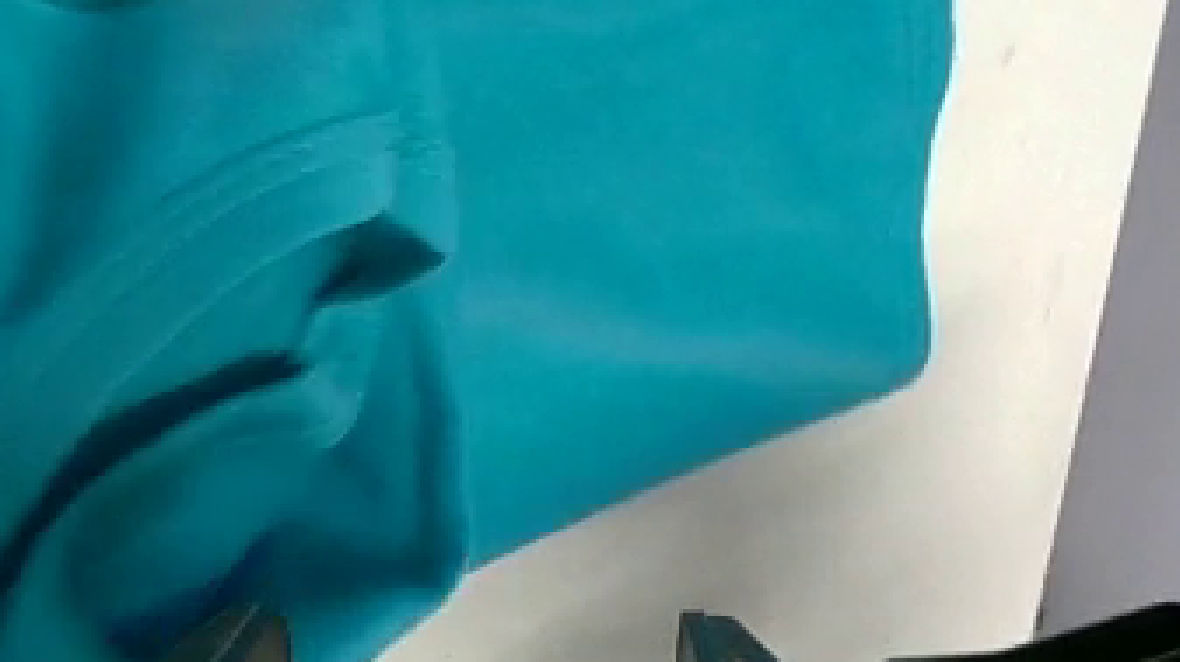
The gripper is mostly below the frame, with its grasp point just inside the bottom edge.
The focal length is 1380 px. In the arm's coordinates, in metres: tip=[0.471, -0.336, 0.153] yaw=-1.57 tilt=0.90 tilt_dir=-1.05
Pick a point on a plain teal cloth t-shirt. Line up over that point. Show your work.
Plain teal cloth t-shirt: at (12, 239)
Where the gripper would land: (105, 440)
Error right in the picture ≈ -0.005 m
Error up in the picture ≈ 0.028 m
Picture right, in the arm's axes = (cos(yaw), sin(yaw)) = (cos(-1.57), sin(-1.57)) = (0.001, -1.000)
Picture up, in the arm's axes = (-sin(yaw), cos(yaw)) = (1.000, 0.001)
Move = error right × picture right + error up × picture up = -0.005 × (0.001, -1.000) + 0.028 × (1.000, 0.001) = (0.028, 0.005) m
Goal = tip + move = (0.471, -0.336) + (0.028, 0.005) = (0.499, -0.331) m
Distance to move = √(0.028² + 0.005²) = 0.028 m
Lined up before moving (within 0.02 m)? 0.028 ≥ 0.02, so no
